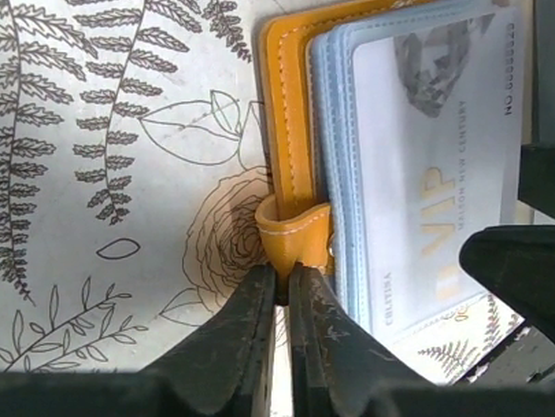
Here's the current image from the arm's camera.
- Depth of the spot at pixel (473, 189) from the viewer (millimetres)?
= 177
- Depth to the spot at pixel (80, 8), please. (Unit: millimetres)
= 106
- What distance separates the spot at pixel (25, 251) from the orange card holder seen at (285, 104) (millimetres)?
= 63
- Give the depth of the orange card holder seen at (285, 104) relative to the camera. (Unit: millimetres)
= 135
